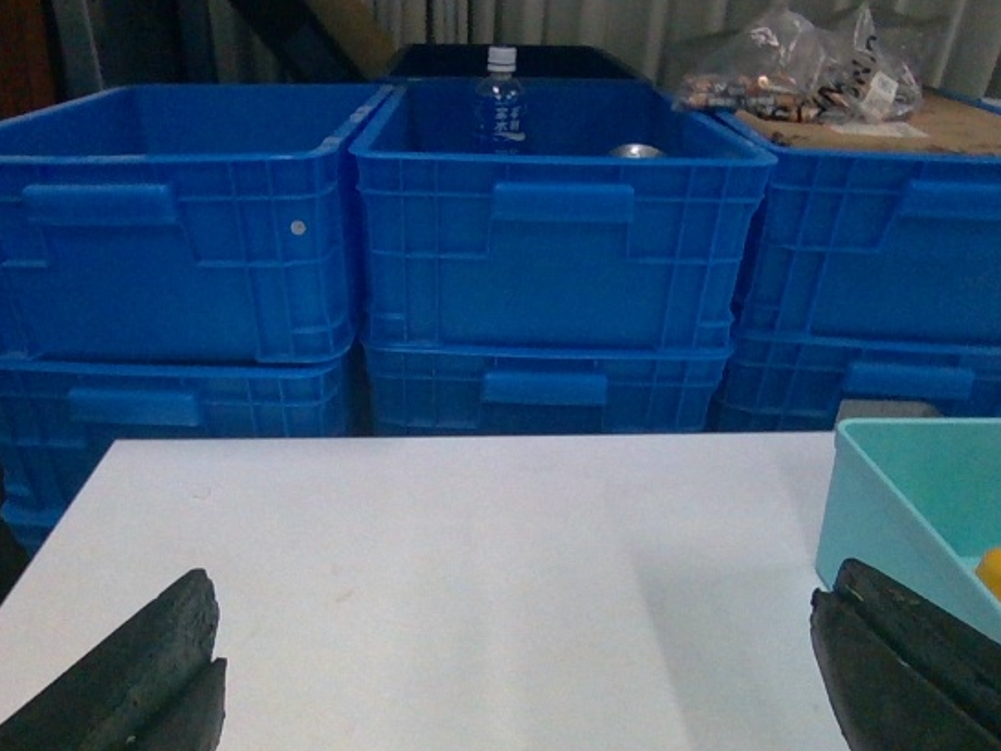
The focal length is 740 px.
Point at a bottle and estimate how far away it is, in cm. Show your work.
Pixel: (499, 105)
Edge pixels: (473, 100), (525, 100)
Span in the image = 525 - 473 = 52 px
Actual span ≈ 5.8 cm
Depth = focal length · actual span / span in the image = 740 · 5.8 / 52 = 82.5 cm
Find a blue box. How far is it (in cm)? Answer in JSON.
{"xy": [164, 224], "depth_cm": 51.9}
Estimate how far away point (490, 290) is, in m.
0.596
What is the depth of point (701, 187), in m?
0.549
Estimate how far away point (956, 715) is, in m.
0.075
